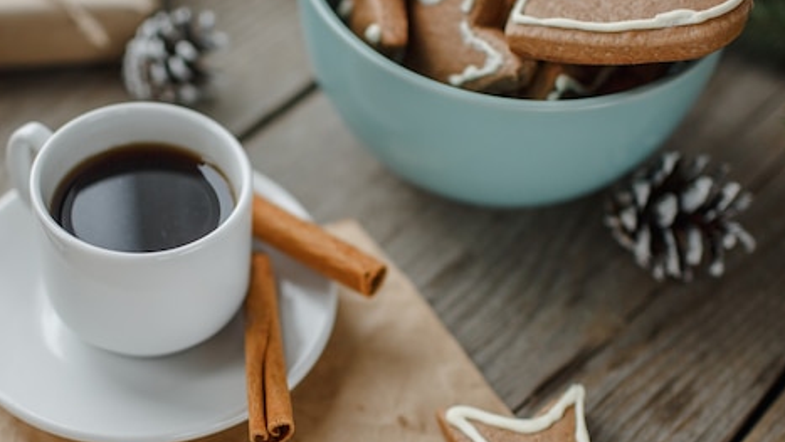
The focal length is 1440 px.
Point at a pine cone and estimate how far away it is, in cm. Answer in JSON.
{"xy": [678, 217], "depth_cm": 50.5}
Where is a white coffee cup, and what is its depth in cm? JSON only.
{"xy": [135, 278], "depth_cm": 41.6}
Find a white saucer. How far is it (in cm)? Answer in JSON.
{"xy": [101, 377], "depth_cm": 45.2}
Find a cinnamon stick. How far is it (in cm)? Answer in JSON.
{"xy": [266, 360], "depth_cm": 44.9}
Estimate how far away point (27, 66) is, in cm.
56.3
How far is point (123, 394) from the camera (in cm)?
44.8
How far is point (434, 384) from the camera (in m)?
0.472
